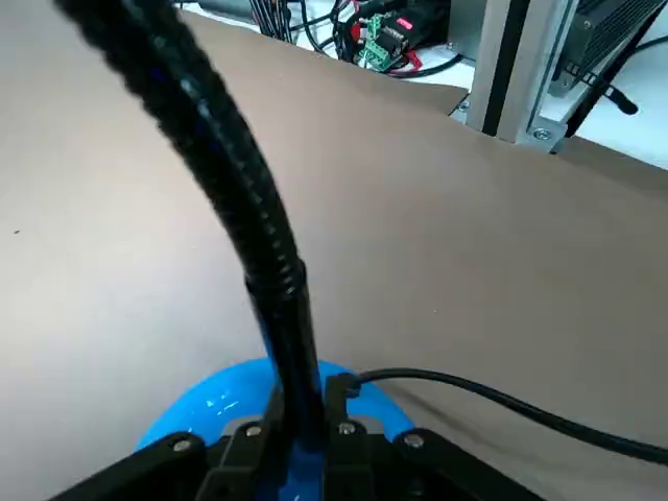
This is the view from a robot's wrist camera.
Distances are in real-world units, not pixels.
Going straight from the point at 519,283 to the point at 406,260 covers 60 millimeters.
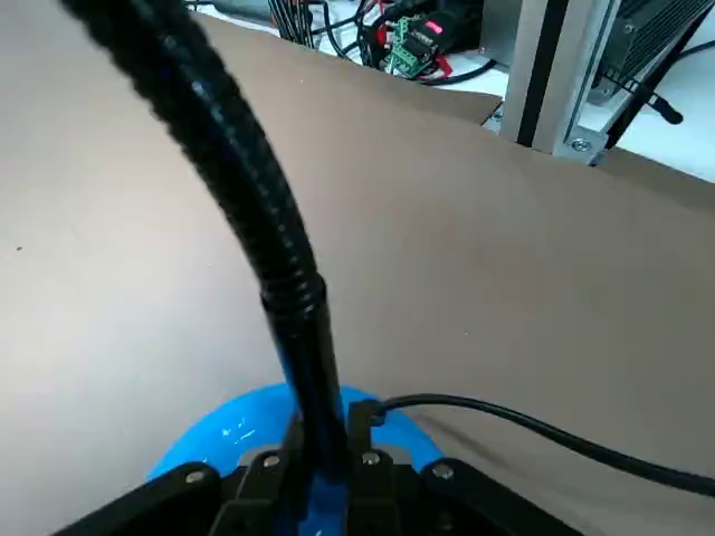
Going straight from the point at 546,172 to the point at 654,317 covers 105 millimeters.
